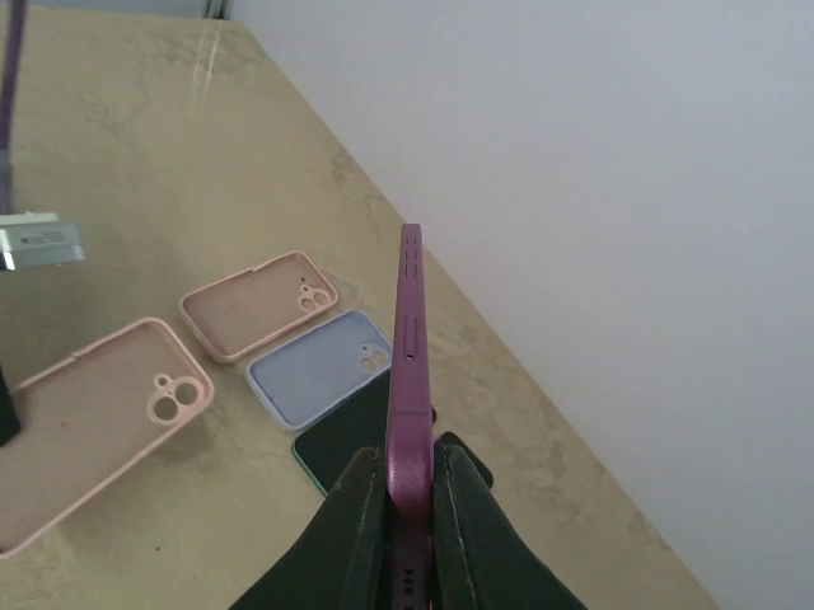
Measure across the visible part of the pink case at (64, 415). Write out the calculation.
Physical size ≈ 7.7 cm
Opposite edges: (34, 376), (113, 480)
Apparent size = √((113 - 34)² + (480 - 376)²) = 131 px
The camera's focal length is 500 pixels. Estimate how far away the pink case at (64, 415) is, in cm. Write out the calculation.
Depth = focal length · physical size / apparent size = 500 · 7.7 / 131 = 29.4 cm
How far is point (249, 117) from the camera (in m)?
0.65
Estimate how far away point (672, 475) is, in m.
0.55
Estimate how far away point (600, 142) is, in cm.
48.0
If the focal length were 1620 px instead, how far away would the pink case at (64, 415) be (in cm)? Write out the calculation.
Depth = focal length · physical size / apparent size = 1620 · 7.7 / 131 = 95.2 cm
